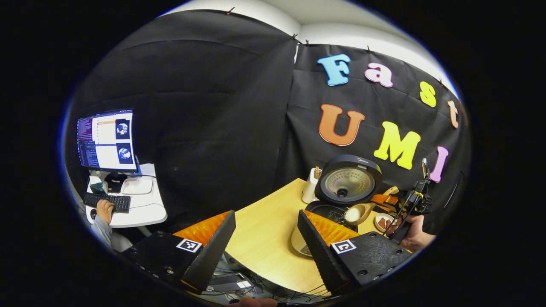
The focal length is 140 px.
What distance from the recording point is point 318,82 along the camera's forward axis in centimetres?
88.4

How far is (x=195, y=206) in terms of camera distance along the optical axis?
0.788m

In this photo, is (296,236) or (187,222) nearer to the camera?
(296,236)

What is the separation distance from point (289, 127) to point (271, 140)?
7.78 inches

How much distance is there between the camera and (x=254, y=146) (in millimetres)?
945

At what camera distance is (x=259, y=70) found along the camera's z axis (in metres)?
0.737

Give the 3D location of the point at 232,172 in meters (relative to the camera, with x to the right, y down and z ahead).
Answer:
(-0.273, 0.133, 0.905)

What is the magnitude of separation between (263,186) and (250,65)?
1.076m

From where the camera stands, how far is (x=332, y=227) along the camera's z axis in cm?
9.9

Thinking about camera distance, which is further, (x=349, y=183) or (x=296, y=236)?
(x=349, y=183)

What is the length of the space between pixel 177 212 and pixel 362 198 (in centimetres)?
106.9

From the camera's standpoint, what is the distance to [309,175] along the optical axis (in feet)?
2.410

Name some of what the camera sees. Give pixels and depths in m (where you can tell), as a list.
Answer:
- lit monitor (106, 140)
- small white desk (136, 204)
- rice cooker (341, 204): 0.438 m
- white chopstick holder (311, 187): 0.670 m
- wooden table (264, 226): 0.480 m

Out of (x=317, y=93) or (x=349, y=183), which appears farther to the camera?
(x=317, y=93)

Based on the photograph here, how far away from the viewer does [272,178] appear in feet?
3.904

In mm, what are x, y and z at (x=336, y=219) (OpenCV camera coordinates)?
(258, 288, 443)

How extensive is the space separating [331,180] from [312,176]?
0.956 ft

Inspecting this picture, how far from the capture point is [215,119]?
697mm
